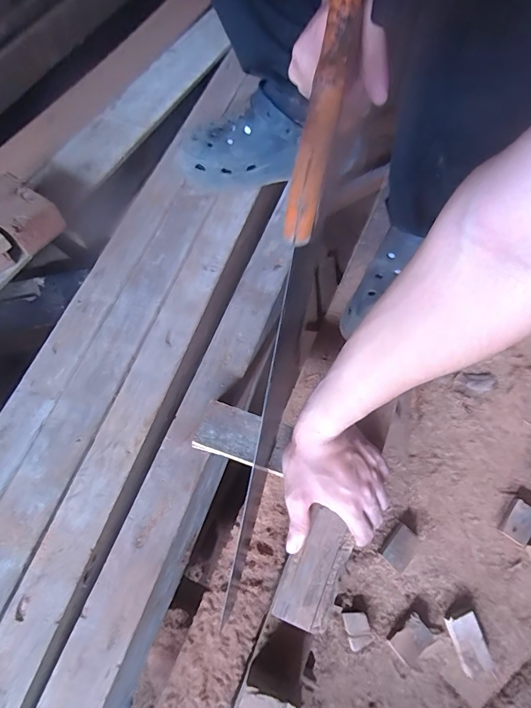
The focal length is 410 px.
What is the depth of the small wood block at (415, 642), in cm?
68.9
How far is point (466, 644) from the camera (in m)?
0.678
